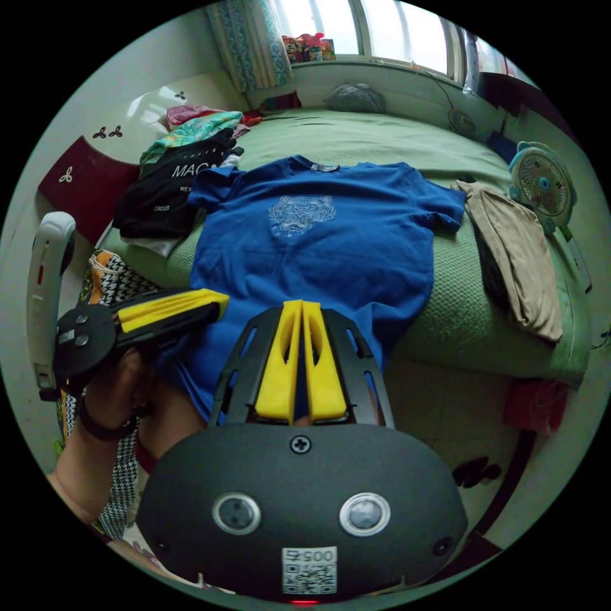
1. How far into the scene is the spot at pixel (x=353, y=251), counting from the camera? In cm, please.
27.3 cm.
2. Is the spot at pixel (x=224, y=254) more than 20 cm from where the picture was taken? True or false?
True.
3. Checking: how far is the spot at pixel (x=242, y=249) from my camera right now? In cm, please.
32.2 cm.
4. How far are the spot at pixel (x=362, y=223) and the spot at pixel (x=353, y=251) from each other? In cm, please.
7.2 cm.
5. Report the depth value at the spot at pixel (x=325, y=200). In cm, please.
33.4 cm.
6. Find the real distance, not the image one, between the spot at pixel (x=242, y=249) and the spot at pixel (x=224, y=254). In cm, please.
4.3 cm.
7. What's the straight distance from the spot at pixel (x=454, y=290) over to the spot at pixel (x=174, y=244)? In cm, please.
61.8 cm.
